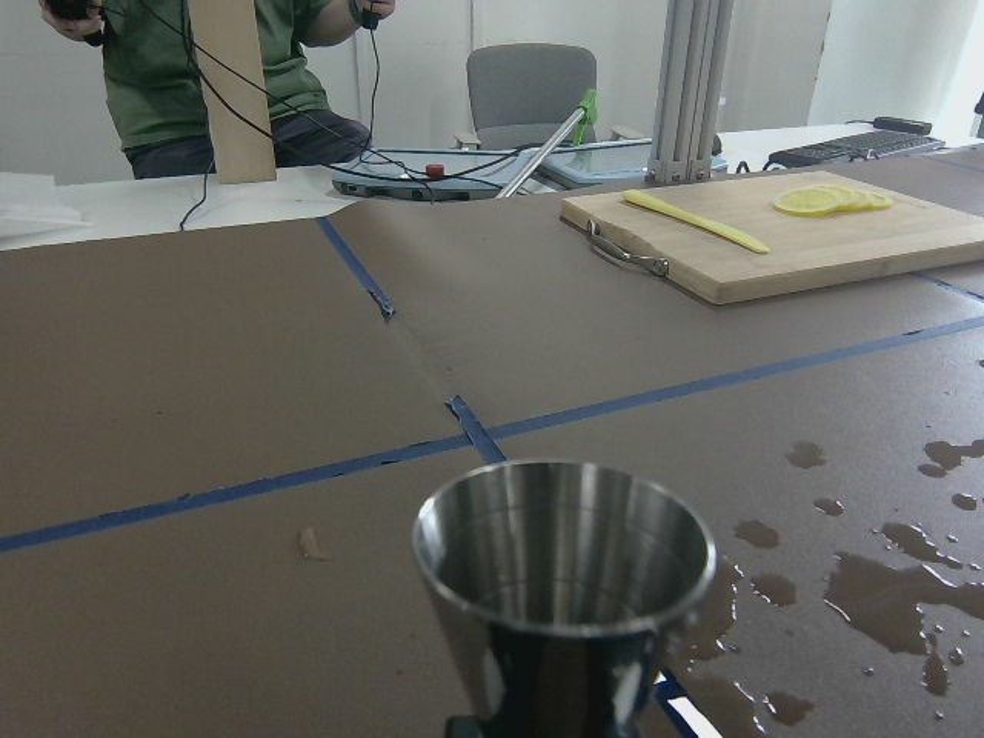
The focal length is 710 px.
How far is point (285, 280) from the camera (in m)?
0.53
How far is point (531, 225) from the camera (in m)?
0.65
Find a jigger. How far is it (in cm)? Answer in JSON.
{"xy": [569, 569], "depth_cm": 16.7}
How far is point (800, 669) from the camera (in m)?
0.23
